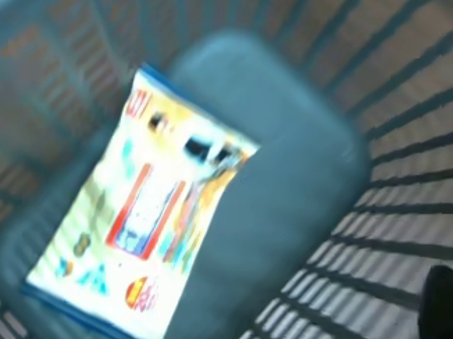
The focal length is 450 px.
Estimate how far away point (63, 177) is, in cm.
44.4
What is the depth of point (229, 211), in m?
0.445
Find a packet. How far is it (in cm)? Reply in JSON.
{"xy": [109, 274], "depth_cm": 40.7}
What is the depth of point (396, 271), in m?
0.286
